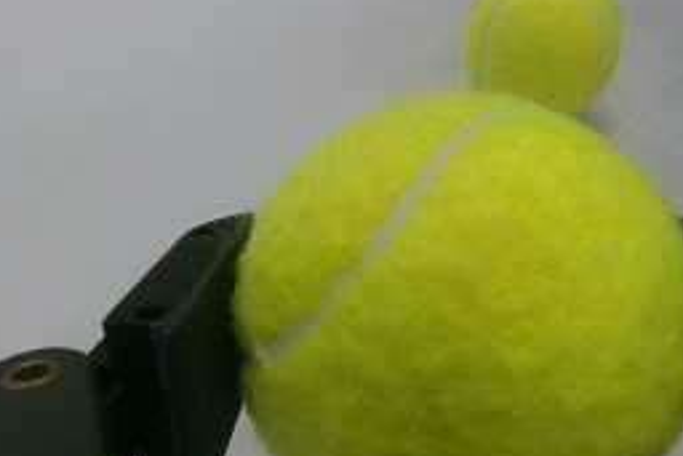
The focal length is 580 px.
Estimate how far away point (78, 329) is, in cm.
18.8
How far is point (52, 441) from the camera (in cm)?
6.1
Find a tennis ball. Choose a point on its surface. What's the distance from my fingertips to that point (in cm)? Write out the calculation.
Where the fingertips would meet: pixel (441, 278), depth: about 10.8 cm
Tennis ball: pixel (542, 28), depth: about 22.1 cm
Forward = object depth - fingertip depth = 22.1 - 10.8 = 11.3 cm
Right of the fingertips: about 4.4 cm
Down from the fingertips: about -10.1 cm
Straight-line distance = sqrt(forward^2 + right^2 + down^2) = sqrt(11.3^2 + 4.4^2 + (-10.1)^2) = 15.8 cm
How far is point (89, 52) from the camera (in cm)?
26.9
